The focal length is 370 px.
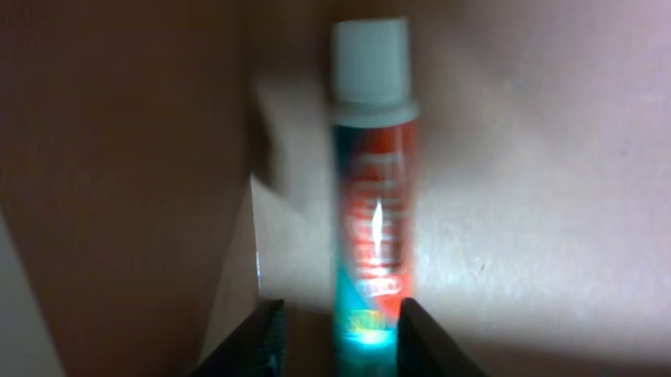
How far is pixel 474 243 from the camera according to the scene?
0.12 m

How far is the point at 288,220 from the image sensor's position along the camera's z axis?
0.12 m

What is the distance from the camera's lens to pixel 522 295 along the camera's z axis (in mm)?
128

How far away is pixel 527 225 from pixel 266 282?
0.09m

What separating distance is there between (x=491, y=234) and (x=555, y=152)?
3.1cm

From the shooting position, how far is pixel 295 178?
0.11m

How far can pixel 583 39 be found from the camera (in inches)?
3.60

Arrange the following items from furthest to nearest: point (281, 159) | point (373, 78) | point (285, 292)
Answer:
point (285, 292)
point (281, 159)
point (373, 78)

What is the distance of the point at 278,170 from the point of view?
0.11m

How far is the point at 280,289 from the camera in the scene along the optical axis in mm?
131

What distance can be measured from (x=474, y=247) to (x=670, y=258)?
0.06m

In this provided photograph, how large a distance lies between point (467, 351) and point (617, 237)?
2.61 inches

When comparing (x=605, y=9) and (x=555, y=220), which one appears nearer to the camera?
(x=605, y=9)

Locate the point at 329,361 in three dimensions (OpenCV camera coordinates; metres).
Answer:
(-0.002, 0.069, 0.144)

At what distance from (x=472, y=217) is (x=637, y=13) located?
0.215 feet

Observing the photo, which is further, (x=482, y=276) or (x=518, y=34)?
(x=482, y=276)

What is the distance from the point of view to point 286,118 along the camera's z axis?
0.347 ft

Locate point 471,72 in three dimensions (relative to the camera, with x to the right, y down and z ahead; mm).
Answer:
(35, -31, 95)

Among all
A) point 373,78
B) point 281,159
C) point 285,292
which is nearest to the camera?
point 373,78

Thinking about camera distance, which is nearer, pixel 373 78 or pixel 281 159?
pixel 373 78

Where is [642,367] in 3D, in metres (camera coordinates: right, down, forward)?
(0.116, 0.068, 0.137)

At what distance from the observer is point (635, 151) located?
10.3cm

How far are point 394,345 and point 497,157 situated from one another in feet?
0.20
